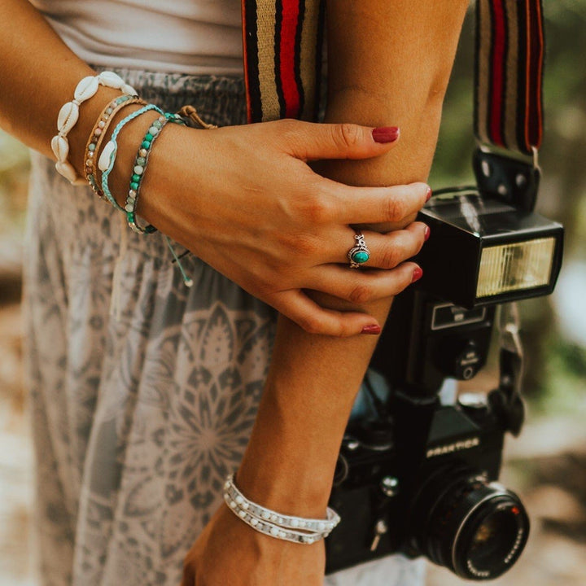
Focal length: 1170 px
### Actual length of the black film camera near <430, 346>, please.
23.9cm

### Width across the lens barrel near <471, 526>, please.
5.7cm

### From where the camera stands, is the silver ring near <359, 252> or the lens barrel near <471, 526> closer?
the silver ring

